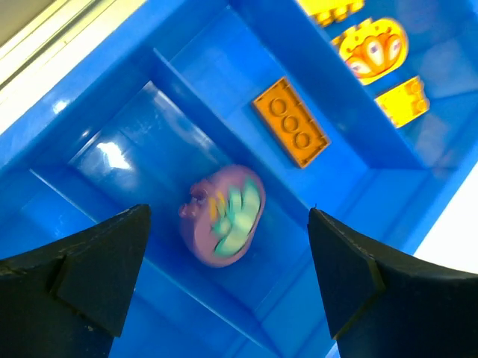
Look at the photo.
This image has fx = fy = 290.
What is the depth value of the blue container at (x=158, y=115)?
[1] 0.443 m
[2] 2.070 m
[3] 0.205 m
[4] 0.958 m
3
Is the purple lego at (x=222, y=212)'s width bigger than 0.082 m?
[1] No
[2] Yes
1
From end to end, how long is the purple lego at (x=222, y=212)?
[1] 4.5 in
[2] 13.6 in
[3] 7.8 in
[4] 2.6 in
4
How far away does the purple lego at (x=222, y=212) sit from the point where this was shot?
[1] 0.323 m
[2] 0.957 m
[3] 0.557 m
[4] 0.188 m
4
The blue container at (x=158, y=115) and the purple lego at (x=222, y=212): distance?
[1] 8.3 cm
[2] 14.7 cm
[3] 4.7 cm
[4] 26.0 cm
1
